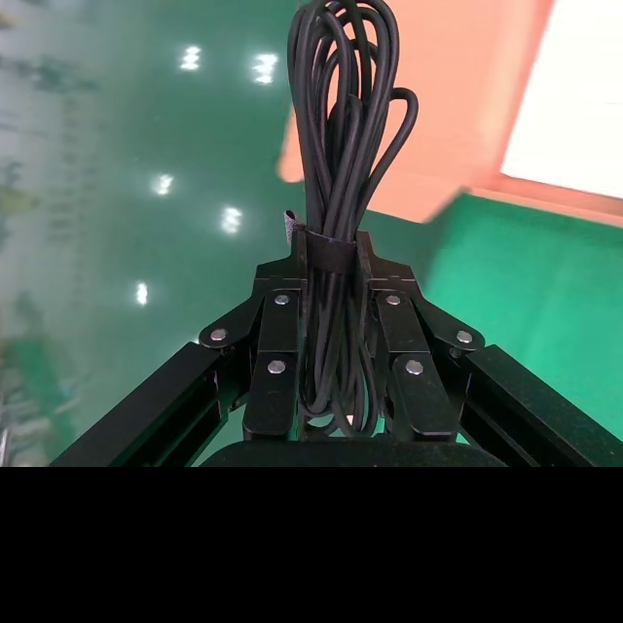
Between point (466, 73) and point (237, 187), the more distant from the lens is point (237, 187).
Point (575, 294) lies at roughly 35.3 centimetres from the camera.
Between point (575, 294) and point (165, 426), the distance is 36.7 centimetres.
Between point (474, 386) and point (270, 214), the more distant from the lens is point (270, 214).
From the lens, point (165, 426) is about 8.5 centimetres away.
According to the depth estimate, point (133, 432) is 7.9 centimetres from the camera.
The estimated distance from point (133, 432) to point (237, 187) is 57.0 centimetres.
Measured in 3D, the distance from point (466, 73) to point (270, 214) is 31.0 centimetres.
